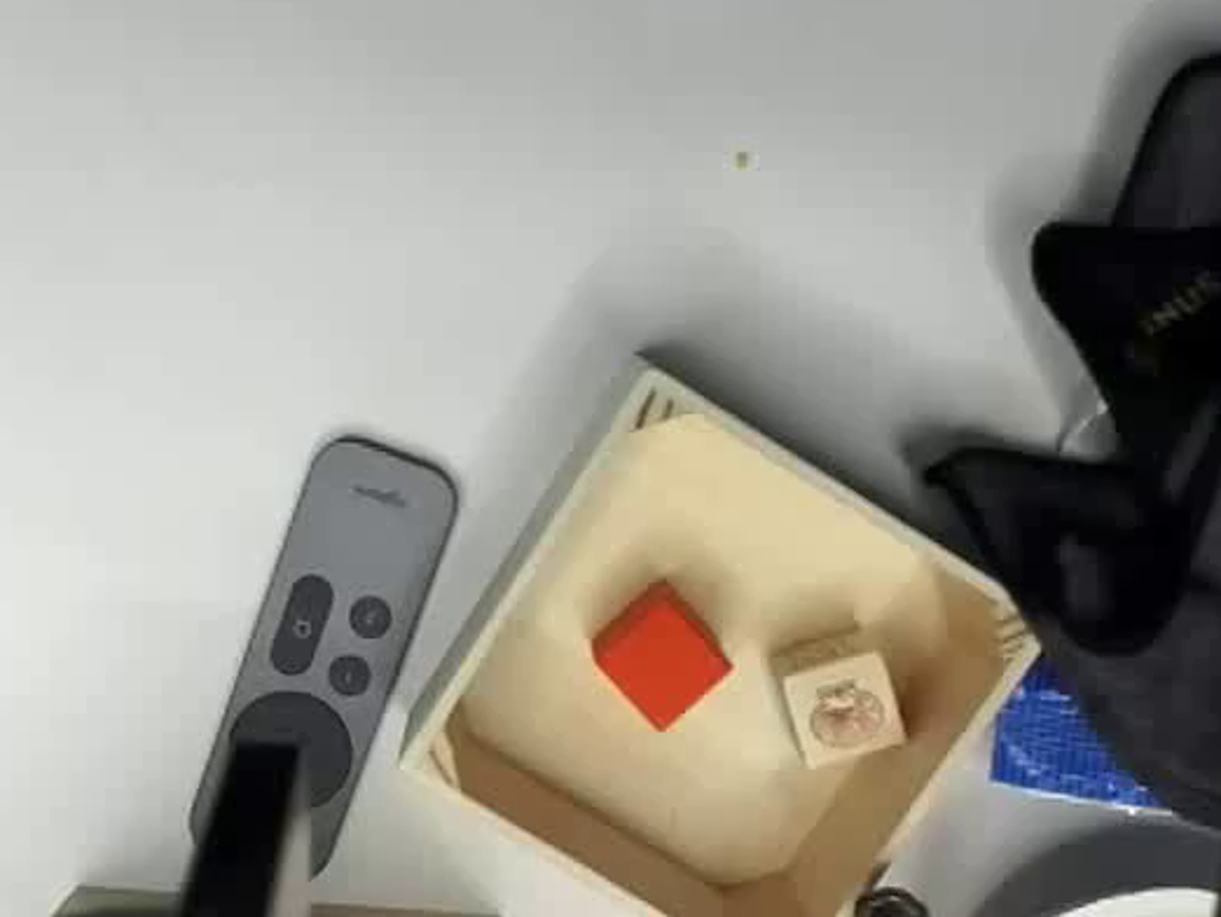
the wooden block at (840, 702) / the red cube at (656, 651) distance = 54 millimetres
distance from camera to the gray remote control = 512 millimetres
